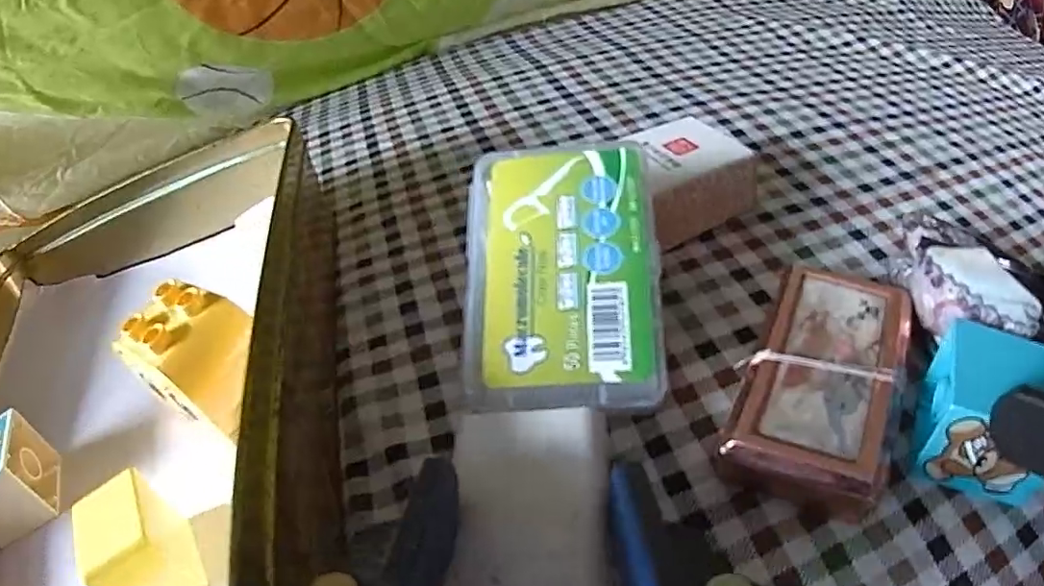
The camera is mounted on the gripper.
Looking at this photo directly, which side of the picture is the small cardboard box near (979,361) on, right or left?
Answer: right
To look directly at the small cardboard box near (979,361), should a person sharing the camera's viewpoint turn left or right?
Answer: right
